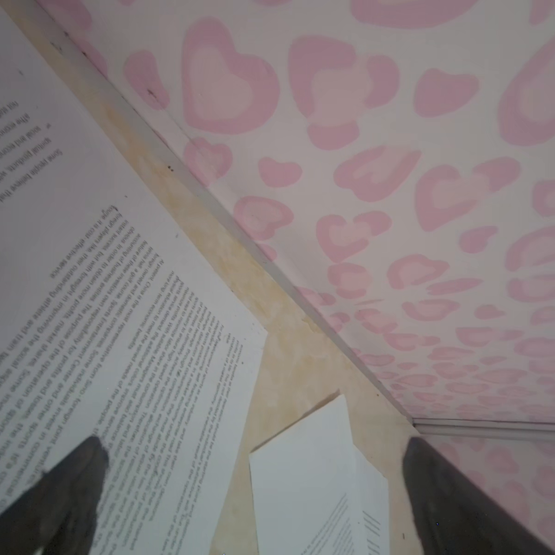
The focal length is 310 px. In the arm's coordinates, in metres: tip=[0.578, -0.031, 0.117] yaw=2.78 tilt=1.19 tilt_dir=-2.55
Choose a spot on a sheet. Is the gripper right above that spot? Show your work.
Sheet: pixel (29, 318)
Where the gripper would land: (70, 443)
Offset right in the picture ~ -0.030 m
Offset up in the picture ~ 0.051 m
Picture right, in the arm's axes = (cos(yaw), sin(yaw)) = (cos(2.78), sin(2.78)) = (-0.935, 0.354)
Picture up, in the arm's axes = (-sin(yaw), cos(yaw)) = (-0.354, -0.935)
Move = offset right * picture right + offset up * picture up = -0.030 * (-0.935, 0.354) + 0.051 * (-0.354, -0.935) = (0.010, -0.058) m
New position = tip + move = (0.578, -0.031) + (0.010, -0.058) = (0.588, -0.089) m
Distance to move = sqrt(0.010**2 + (-0.058)**2) = 0.059 m
Lined up (within 0.02 m)? 0.059 >= 0.02, so no
